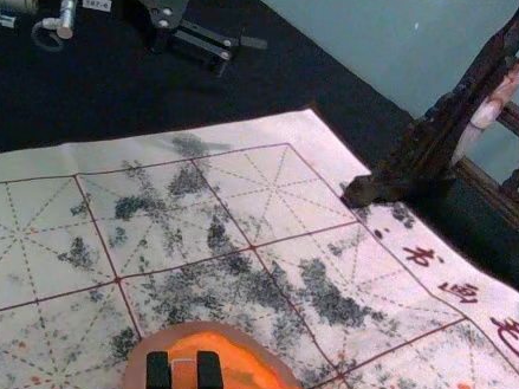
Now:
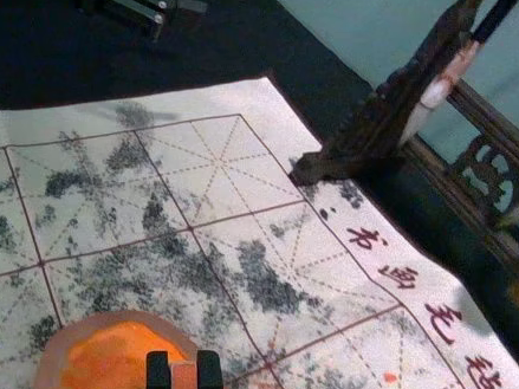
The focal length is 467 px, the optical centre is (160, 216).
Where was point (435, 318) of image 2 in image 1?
[502, 331]
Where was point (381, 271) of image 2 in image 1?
[441, 287]
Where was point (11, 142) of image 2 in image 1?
[80, 170]
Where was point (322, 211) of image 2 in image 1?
[376, 231]
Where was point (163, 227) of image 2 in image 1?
[227, 247]
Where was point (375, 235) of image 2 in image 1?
[430, 254]
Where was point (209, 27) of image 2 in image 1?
[251, 66]
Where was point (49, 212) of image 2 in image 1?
[120, 233]
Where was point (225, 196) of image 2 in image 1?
[282, 218]
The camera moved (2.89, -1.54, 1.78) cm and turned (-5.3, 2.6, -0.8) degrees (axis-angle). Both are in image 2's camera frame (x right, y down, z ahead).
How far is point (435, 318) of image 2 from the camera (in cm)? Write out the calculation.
In image 1: (502, 331)
Lens distortion: small
With the camera's turn undone = (502, 331) rotated by (5.3, -2.6, 0.8) degrees = (463, 288)
Disparity in y = 288 − 318 = -30 px
Pixels from centre = 288 − 216 = 72 px
Depth = (focal length × move down − pixels from centre × move ahead) ÷ disparity = (467 × (-1.54) − 72 × 1.78) ÷ (-30) = (-719.18 − 128.16) ÷ (-30) = -847.34 ÷ (-30) = 28.2 cm
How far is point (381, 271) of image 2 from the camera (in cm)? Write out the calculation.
In image 1: (441, 287)
Lens distortion: small
With the camera's turn undone = (441, 287) rotated by (5.3, -2.6, 0.8) degrees = (410, 246)
Disparity in x = 410 − 381 = 29 px
Pixels from centre = 410 − 160 = 250 px
Depth = (focal length × move right − pixels from centre × move ahead) ÷ disparity = (467 × 2.89 − 250 × 1.78) ÷ 29 = (1349.63 − 445) ÷ 29 = 904.63 ÷ 29 = 31.2 cm
